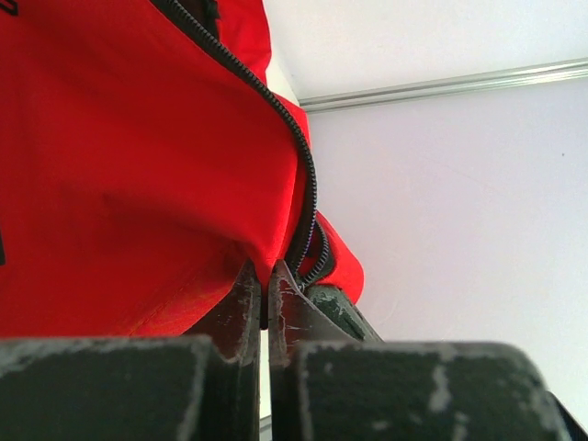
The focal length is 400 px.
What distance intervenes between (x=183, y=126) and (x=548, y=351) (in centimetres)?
81.8

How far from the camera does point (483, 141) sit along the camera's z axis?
35.00 inches

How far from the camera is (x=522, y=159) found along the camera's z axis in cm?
85.4

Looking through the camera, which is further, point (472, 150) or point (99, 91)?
point (472, 150)

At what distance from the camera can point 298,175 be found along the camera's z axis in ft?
0.475

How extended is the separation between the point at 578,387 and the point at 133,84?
85.9 cm

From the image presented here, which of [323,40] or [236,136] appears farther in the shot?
[323,40]

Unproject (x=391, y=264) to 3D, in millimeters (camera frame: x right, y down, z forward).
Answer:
(210, 95, 868)

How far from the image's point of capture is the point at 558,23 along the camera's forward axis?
770 millimetres

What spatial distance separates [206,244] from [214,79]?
65 mm

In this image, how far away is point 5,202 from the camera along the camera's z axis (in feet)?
0.583

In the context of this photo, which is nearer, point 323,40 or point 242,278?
point 242,278

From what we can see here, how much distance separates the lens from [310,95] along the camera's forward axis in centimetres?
98.0

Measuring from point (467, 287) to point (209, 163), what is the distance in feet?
2.528

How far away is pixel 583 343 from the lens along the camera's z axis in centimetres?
73.0

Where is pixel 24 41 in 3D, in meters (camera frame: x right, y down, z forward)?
(-0.139, -0.092, 0.193)

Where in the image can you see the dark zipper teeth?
[312, 175]

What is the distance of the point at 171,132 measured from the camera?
0.169m
